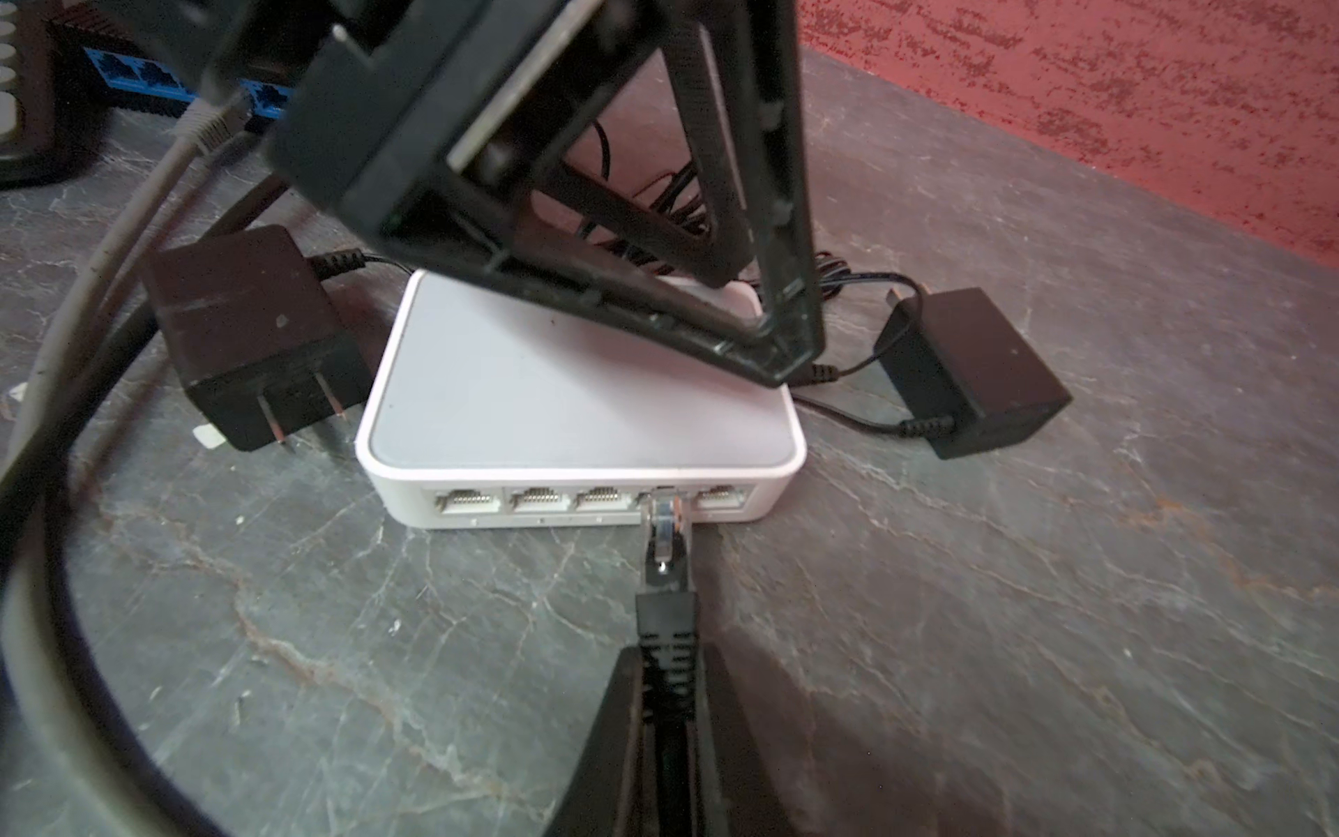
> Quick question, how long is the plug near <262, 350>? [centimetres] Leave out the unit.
5.3
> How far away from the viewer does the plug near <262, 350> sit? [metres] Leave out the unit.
0.111
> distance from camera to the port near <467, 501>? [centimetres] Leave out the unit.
10.8
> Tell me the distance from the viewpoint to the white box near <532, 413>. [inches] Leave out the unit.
4.4
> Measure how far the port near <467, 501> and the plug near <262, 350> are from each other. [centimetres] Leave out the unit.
5.9
